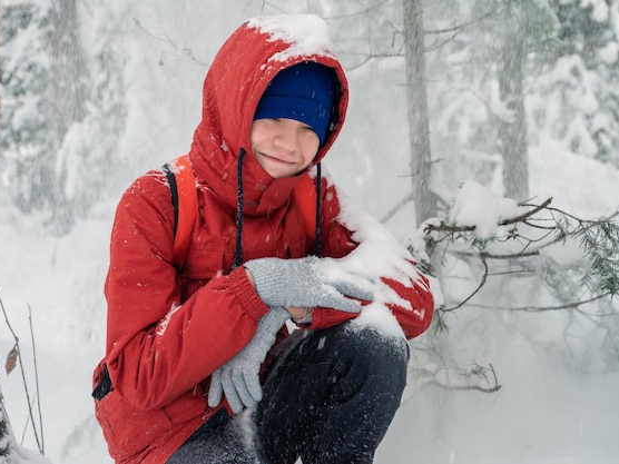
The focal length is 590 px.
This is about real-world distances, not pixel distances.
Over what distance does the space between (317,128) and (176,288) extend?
2.44 ft

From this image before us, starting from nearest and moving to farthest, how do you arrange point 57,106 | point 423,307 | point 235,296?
point 235,296 < point 423,307 < point 57,106

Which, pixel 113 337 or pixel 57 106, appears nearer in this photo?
pixel 113 337

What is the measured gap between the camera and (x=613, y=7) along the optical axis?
18.3 feet

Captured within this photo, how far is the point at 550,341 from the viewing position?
16.0 feet

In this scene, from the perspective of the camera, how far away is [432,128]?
21.1ft

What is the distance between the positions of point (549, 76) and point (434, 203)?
9.81ft

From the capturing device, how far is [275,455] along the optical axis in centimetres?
197

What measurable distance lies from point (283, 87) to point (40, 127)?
8.82 meters

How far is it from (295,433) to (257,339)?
0.39 m

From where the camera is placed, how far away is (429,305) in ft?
6.96

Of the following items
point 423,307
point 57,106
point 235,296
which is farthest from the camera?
point 57,106

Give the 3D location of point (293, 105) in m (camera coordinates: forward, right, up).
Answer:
(2.02, -0.06, 0.44)

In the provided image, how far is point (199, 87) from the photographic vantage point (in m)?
6.42

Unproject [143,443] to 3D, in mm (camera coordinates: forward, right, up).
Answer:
(1847, -526, -668)

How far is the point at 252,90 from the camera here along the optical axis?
190cm

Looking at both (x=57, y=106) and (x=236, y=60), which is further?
(x=57, y=106)

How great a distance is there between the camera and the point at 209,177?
6.73 feet

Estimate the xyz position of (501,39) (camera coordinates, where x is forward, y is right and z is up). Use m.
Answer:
(5.28, 1.73, 1.74)

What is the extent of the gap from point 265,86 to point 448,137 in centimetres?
475

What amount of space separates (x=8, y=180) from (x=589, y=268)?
892 centimetres

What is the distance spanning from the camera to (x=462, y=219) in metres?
3.01
